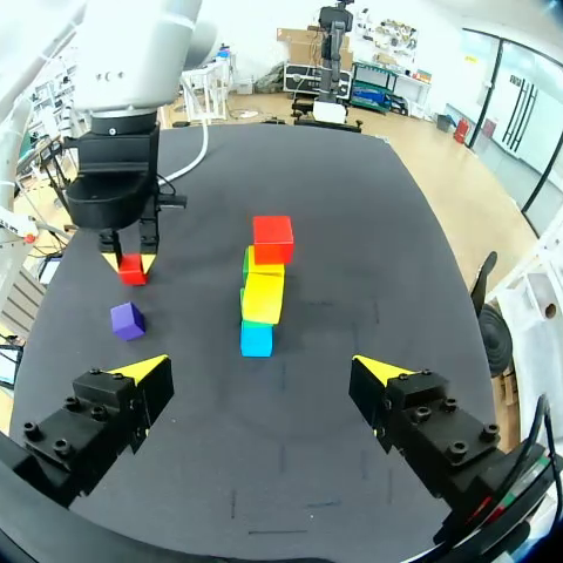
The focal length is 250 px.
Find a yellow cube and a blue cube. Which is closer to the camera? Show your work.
Yellow cube: pixel (264, 290), depth: about 19.7 cm
Blue cube: pixel (256, 339), depth: about 23.3 cm
Depths: 19.7 < 23.3
Answer: yellow cube
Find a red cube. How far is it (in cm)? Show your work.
Pixel: (275, 239)
Endpoints: (273, 216), (273, 263)
Apparent span = 263 - 216 = 47 px
Actual span: about 3.9 cm
Depth = focal length * actual span / apparent span = 250 * 3.9 / 47 = 20.7 cm
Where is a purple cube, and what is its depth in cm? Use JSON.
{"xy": [128, 325], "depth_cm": 23.2}
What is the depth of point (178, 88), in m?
0.15
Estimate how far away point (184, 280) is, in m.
0.30
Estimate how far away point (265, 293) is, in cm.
19.5
